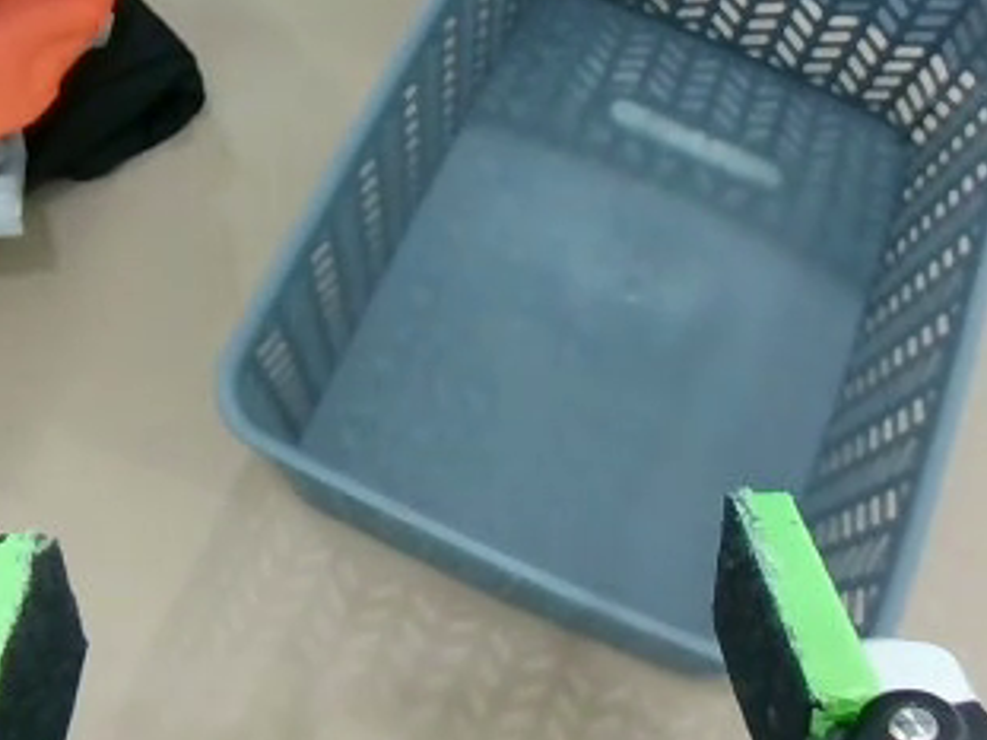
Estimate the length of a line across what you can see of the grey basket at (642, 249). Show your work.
True size ≈ 22.0 cm
Edges: (373, 103), (965, 373)
Apparent size = √((965 - 373)² + (373 - 103)²) = 651 px
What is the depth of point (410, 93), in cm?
41.7
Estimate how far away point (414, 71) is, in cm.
40.6
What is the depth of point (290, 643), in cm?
43.2
